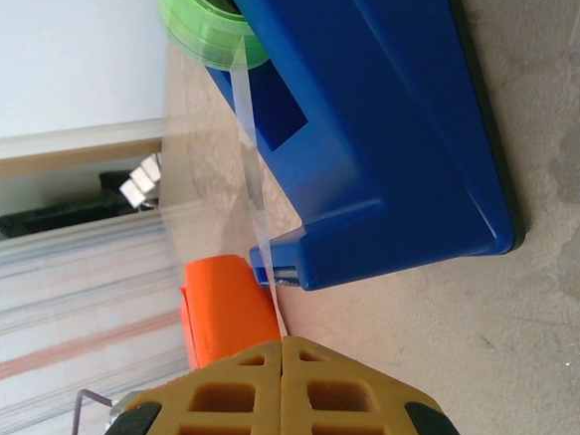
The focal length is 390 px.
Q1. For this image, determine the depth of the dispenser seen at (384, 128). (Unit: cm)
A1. 10.0

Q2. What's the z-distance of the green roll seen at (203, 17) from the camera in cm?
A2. 10.3

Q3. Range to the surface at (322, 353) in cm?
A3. 8.4

